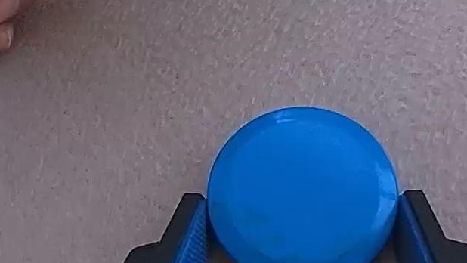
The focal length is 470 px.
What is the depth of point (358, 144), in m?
0.12
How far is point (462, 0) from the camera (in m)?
0.16
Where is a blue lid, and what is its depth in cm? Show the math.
Position in the image: (300, 189)
Edges: (237, 262), (368, 132)
Size in the image = √((368 - 237)² + (262 - 132)²) = 185 px
Actual size ≈ 4.6 cm
Distance = focal length · actual size / size in the image = 470 · 4.6 / 185 = 11.7 cm
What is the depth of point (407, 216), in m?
0.11
